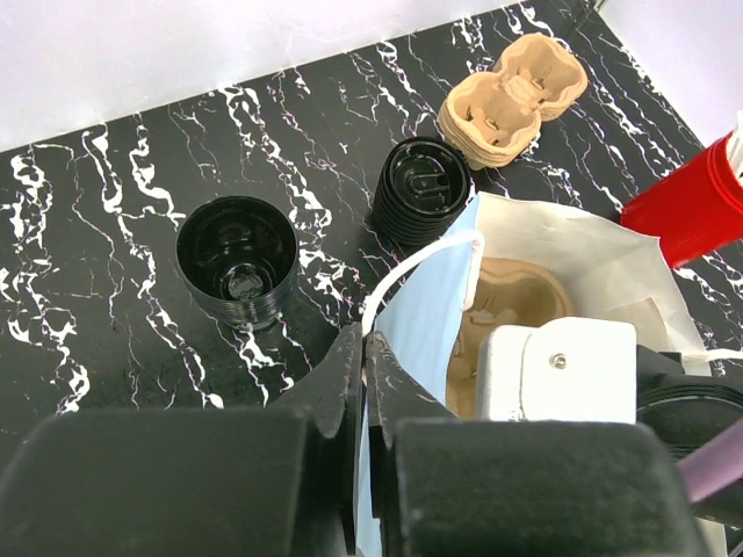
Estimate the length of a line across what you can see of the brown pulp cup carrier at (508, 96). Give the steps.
True span ≈ 9.4 cm
Edge pixels: (486, 72), (538, 129)
Span in pixels = √((538 - 486)² + (129 - 72)²) = 77 px
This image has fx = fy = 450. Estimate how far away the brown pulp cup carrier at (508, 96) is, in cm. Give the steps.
Distance = focal length × true span / span in pixels = 450 × 9.4 / 77 = 54.9 cm
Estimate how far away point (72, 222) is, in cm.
45.9
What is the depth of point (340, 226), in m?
0.514
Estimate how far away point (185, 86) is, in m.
0.515
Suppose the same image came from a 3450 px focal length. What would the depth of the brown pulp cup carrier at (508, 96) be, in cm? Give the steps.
Distance = focal length × true span / span in pixels = 3450 × 9.4 / 77 = 421.2 cm
